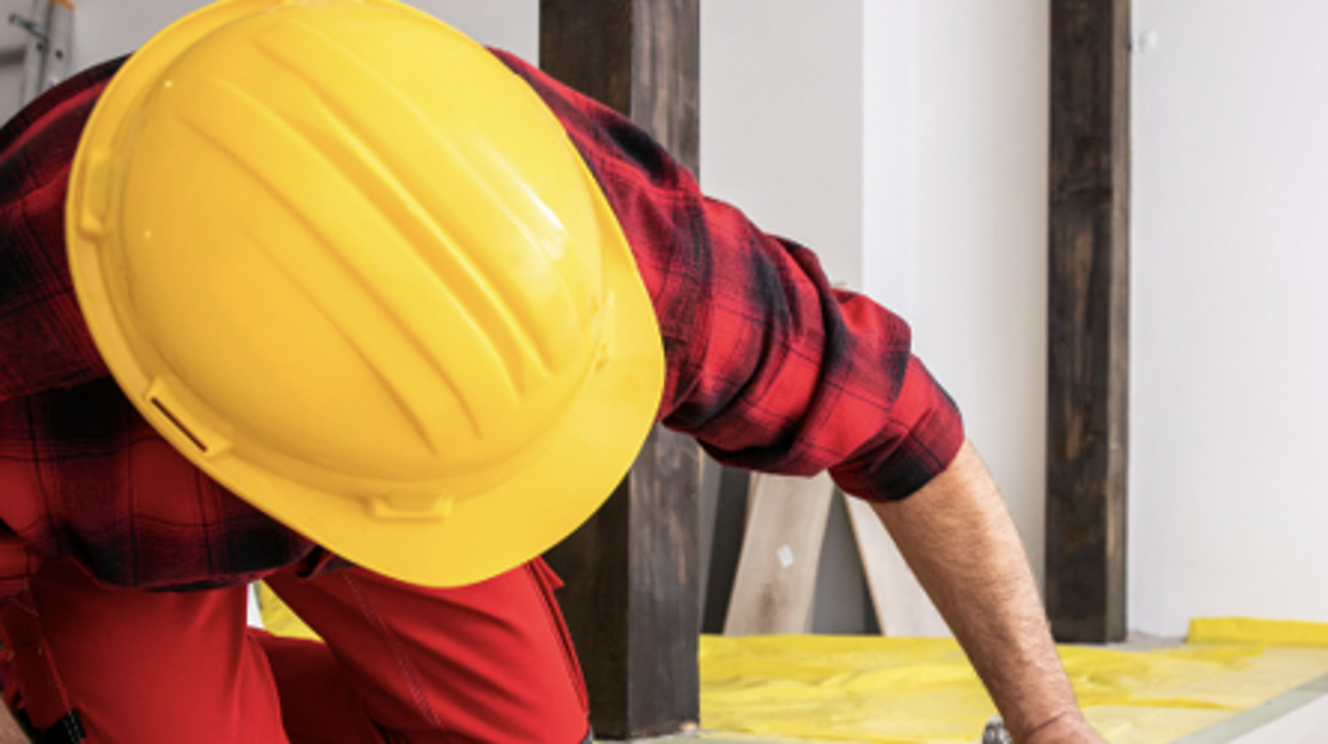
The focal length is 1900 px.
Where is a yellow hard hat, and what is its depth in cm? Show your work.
Pixel: (361, 281)
Edge pixels: (141, 49), (588, 513)
Size in the image = √((588 − 141)² + (513 − 49)²) = 644 px
Physical size ≈ 31.6 cm
Distance = focal length × physical size / size in the image = 1900 × 31.6 / 644 = 93.2 cm
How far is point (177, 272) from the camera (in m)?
0.90
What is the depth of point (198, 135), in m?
0.90
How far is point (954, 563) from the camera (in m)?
1.33
